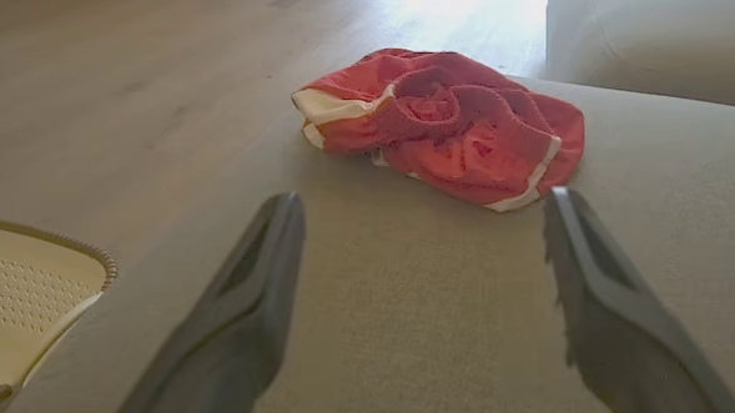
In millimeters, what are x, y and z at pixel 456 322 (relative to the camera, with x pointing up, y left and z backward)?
(-53, -41, -294)

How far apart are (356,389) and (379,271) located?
68 mm

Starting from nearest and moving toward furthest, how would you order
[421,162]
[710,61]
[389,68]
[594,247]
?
[594,247], [421,162], [389,68], [710,61]

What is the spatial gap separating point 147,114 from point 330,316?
113.8cm

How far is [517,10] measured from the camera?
2.033 metres

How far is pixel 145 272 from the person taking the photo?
13.76 inches

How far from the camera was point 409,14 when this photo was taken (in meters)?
1.950

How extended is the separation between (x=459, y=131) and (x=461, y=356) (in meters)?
0.158

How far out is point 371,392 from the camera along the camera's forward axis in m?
0.269

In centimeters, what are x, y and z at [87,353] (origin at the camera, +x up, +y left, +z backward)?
(-6.7, 13.0, -30.8)

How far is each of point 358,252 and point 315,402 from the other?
0.088 meters

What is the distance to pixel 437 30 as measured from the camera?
1837 mm

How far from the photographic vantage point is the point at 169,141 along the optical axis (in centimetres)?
122.4

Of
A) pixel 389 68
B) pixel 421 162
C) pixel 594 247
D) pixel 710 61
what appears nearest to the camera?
pixel 594 247

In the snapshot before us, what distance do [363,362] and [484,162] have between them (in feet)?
0.448

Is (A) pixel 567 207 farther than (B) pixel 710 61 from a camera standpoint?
No

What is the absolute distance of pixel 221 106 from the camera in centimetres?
134.6

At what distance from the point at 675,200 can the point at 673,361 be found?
326 mm

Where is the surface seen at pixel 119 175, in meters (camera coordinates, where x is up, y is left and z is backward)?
(0.058, 0.441, -1.126)

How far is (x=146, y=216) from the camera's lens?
40.56 inches

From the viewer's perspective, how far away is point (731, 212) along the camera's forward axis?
35.4 centimetres

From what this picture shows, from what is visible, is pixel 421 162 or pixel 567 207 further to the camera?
pixel 421 162

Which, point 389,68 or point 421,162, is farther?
point 389,68
